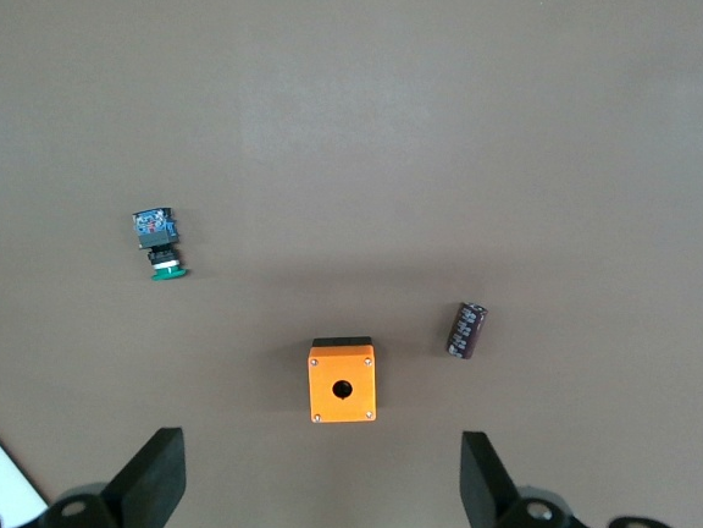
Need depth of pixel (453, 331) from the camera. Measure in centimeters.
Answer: 56.2 centimeters
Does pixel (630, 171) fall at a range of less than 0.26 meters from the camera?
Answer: No
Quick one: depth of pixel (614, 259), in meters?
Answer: 0.554 meters
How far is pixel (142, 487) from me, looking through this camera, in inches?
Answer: 4.7 inches
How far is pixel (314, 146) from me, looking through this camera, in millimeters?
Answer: 531 millimeters
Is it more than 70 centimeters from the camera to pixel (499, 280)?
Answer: No
